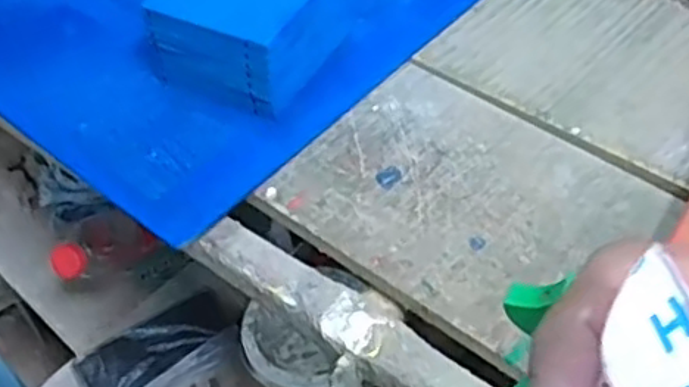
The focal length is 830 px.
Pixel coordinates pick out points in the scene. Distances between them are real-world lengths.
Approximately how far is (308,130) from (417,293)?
16.3cm

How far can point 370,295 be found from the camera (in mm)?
554

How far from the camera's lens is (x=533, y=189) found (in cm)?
57.9

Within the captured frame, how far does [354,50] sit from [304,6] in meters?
0.075

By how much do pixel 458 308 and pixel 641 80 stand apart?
0.813ft

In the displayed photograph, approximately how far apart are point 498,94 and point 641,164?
0.116m

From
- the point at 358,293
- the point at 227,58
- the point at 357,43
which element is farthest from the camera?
the point at 357,43

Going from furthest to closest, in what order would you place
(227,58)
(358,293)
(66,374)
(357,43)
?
(66,374) > (357,43) > (227,58) > (358,293)

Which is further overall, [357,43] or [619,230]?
[357,43]

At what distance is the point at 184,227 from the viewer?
57.0cm

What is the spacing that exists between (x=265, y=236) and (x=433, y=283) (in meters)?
0.134

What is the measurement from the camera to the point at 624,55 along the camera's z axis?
26.06 inches

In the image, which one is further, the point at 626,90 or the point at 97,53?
the point at 97,53

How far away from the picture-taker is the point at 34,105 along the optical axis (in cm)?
65.3

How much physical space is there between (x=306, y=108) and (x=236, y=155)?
6.6 centimetres

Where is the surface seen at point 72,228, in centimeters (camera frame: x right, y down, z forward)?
(-28.9, 3.8, 87.6)

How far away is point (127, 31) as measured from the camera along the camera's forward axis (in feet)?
2.347

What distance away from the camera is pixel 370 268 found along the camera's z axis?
54.2cm

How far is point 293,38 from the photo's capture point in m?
0.606

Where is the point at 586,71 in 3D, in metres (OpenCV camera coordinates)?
(0.184, -0.092, 0.651)

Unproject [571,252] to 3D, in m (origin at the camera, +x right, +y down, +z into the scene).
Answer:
(0.146, 0.038, 0.541)

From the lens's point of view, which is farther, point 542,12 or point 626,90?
point 542,12

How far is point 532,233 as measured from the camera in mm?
554
